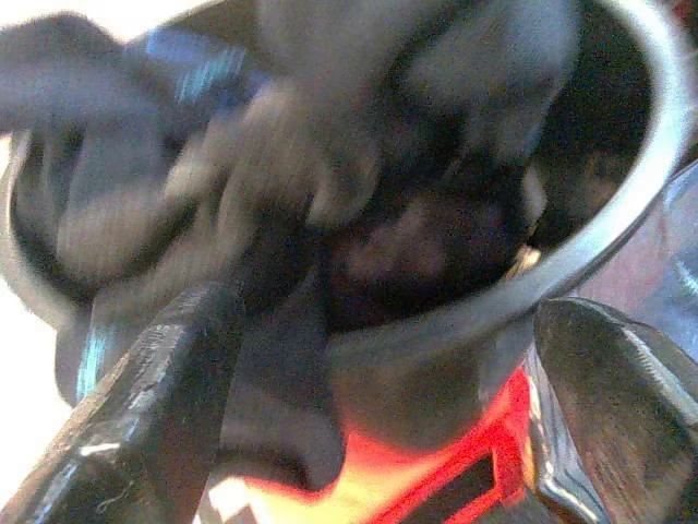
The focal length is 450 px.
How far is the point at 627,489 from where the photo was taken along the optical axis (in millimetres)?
69

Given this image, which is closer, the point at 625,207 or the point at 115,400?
the point at 115,400

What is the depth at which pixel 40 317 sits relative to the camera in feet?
0.437

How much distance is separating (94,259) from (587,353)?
0.441ft

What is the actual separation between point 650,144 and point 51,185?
20.3 centimetres

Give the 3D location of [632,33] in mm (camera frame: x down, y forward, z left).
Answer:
(-91, 176, -111)

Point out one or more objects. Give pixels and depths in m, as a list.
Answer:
- bucket (611, 240): 0.130 m

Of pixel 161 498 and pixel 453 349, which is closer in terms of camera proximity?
pixel 161 498

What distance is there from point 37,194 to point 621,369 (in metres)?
0.181

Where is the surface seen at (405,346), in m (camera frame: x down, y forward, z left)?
(0.024, 0.124, -0.015)

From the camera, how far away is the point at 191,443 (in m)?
0.069

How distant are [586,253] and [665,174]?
4.2 cm

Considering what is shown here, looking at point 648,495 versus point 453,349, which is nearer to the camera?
point 648,495

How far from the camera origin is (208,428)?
2.98 inches

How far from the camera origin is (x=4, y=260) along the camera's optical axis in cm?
14.9

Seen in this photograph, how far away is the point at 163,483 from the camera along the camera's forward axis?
61 millimetres

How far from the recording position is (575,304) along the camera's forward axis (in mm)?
89

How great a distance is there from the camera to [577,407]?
0.085 m
